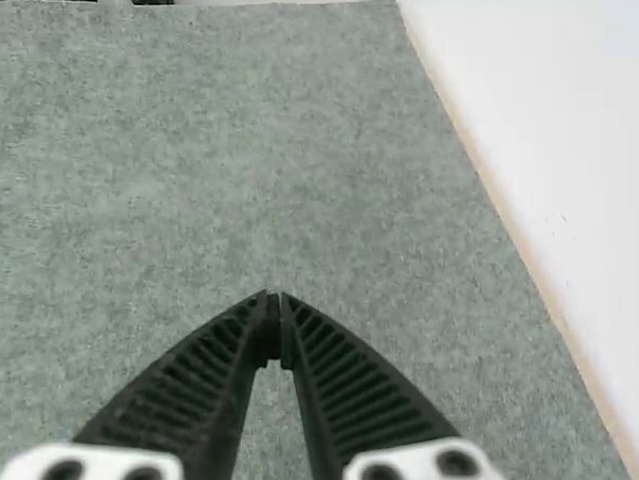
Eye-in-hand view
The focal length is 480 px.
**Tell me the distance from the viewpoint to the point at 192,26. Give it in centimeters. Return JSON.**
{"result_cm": 36.2}

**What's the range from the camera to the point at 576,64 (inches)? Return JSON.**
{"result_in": 13.1}

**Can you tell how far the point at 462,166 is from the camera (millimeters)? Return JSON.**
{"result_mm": 393}

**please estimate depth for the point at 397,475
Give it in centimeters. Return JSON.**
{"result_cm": 7.4}

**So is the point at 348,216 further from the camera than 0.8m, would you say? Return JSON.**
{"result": false}

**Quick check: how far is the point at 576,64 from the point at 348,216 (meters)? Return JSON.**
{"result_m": 0.184}

